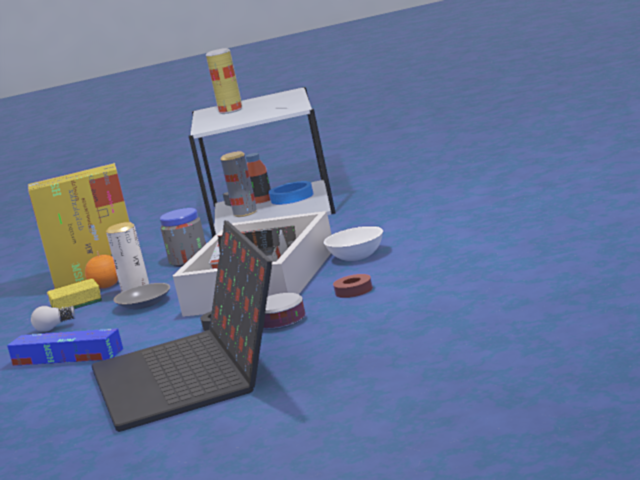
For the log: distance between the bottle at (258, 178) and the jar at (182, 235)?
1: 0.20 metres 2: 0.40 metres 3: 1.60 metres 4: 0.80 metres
2
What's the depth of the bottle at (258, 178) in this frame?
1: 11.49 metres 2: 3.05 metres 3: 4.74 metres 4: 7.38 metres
2
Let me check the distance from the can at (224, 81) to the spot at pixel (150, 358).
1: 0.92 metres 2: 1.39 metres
1
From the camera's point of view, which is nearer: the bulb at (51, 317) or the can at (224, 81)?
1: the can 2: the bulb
2
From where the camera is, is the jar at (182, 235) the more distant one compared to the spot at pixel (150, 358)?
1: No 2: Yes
2
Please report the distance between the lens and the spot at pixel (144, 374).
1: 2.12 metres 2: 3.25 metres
1
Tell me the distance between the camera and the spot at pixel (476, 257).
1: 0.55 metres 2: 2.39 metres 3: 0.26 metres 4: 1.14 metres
2
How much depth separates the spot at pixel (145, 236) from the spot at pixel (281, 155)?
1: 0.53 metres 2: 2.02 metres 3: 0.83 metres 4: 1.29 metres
1
